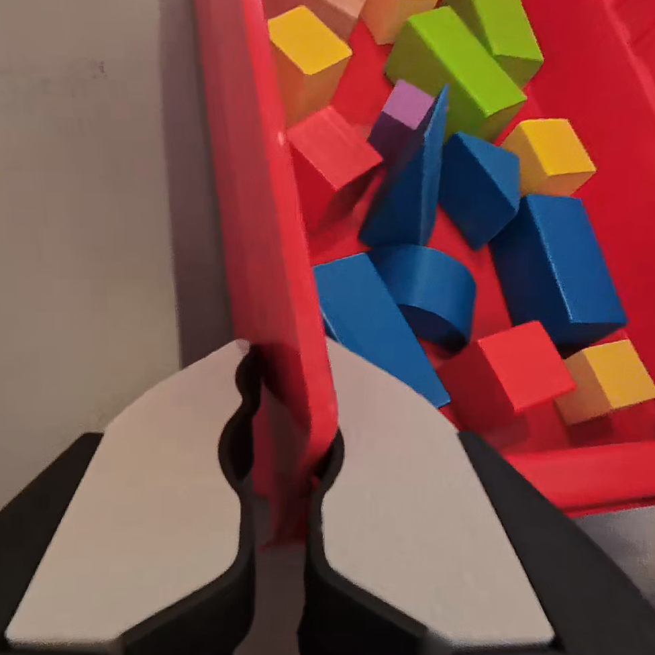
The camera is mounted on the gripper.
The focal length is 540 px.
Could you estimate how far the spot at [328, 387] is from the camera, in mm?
98 millimetres
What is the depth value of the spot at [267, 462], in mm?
133 millimetres
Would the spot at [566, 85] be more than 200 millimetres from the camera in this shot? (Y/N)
Y
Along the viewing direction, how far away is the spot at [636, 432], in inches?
9.2 inches
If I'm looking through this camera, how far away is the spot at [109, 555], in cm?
6.7 centimetres
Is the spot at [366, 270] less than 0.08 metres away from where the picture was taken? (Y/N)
N
